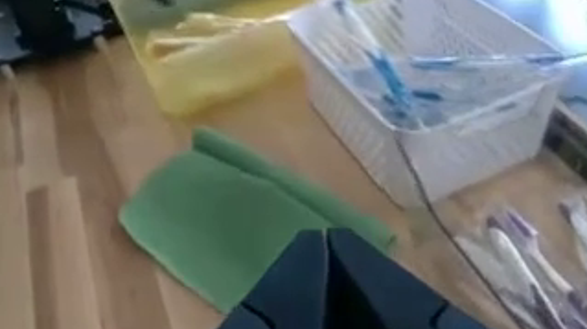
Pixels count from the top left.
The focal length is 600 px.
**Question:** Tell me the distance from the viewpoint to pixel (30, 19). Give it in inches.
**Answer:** 25.0 in

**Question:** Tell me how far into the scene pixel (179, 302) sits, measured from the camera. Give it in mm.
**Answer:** 405 mm

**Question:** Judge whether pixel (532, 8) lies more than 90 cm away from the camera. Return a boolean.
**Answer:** true

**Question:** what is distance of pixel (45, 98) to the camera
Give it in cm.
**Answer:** 60.0 cm

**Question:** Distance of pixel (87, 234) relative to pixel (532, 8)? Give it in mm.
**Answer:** 2120 mm

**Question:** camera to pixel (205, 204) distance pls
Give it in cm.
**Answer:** 45.6 cm

